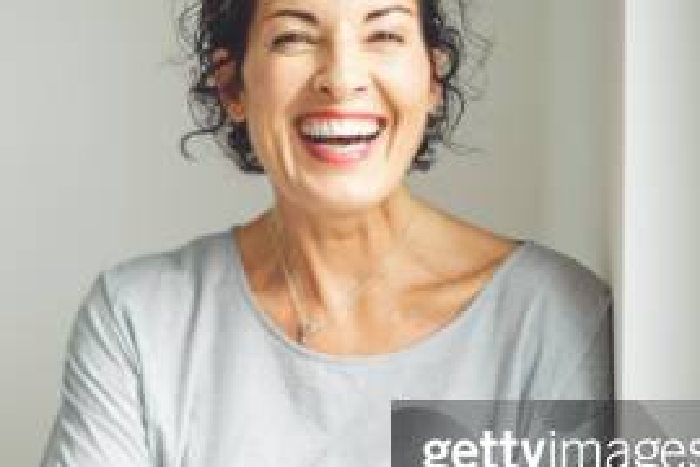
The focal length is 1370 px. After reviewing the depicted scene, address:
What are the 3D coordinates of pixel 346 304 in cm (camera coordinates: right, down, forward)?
(0, 8, 149)

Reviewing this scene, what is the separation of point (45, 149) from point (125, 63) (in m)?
0.19

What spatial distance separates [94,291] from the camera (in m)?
1.53

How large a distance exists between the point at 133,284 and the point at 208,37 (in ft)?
0.95

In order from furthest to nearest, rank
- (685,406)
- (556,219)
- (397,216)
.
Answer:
(556,219), (397,216), (685,406)

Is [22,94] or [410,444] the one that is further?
[22,94]

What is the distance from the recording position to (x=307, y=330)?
4.85 ft

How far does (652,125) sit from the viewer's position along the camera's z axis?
4.25ft

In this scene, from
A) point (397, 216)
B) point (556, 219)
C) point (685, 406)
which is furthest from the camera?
point (556, 219)

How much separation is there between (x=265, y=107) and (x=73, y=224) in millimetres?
849

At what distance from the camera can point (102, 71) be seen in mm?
2183

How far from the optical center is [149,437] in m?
1.44

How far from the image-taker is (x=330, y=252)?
1503 millimetres

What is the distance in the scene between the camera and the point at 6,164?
85.5 inches

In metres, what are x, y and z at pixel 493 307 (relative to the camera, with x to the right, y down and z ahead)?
(0.15, 0.08, 1.43)

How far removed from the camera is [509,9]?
2119mm

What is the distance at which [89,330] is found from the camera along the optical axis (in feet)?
4.88

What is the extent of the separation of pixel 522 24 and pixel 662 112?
854 millimetres

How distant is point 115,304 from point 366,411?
309 millimetres

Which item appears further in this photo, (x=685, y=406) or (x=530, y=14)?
(x=530, y=14)

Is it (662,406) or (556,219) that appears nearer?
(662,406)

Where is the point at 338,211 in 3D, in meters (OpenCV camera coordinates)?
(-0.01, -0.02, 1.43)

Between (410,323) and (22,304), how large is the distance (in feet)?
3.12
